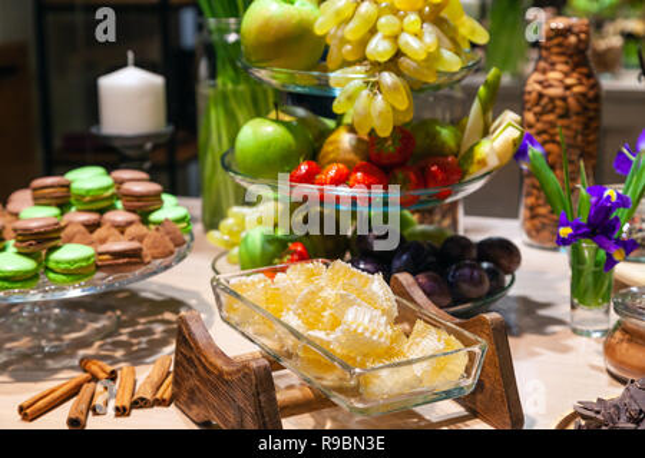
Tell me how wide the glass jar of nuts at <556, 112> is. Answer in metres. 0.09 meters
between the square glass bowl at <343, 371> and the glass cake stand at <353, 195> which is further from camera The glass cake stand
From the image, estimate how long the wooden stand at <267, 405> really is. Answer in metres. 0.27 meters
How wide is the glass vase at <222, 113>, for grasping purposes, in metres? 0.08 meters
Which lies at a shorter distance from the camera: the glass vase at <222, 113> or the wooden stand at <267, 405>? The wooden stand
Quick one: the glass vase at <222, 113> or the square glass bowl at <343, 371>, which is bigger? The glass vase
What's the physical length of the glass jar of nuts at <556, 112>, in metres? 0.27 meters
